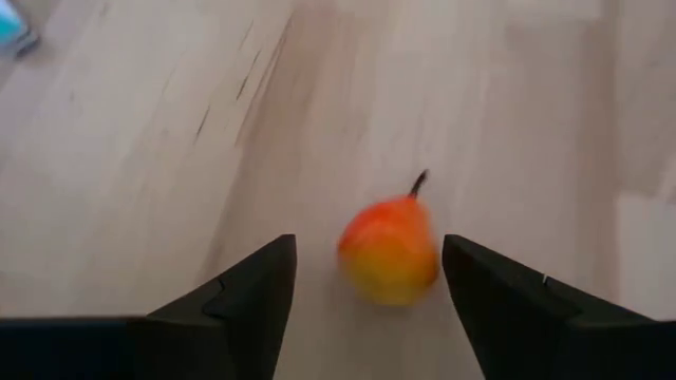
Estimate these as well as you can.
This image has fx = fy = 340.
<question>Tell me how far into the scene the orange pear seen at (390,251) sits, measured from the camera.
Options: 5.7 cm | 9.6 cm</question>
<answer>9.6 cm</answer>
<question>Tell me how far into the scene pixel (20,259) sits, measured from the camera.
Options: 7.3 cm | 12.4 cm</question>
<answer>12.4 cm</answer>
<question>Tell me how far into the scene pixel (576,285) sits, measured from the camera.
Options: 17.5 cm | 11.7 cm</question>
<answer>11.7 cm</answer>
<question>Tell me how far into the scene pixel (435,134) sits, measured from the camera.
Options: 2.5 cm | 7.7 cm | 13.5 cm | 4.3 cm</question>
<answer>13.5 cm</answer>
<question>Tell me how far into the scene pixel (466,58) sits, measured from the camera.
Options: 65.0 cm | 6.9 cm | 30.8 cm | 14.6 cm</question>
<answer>14.6 cm</answer>
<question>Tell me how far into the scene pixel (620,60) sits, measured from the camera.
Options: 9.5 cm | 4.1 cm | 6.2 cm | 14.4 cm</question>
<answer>14.4 cm</answer>
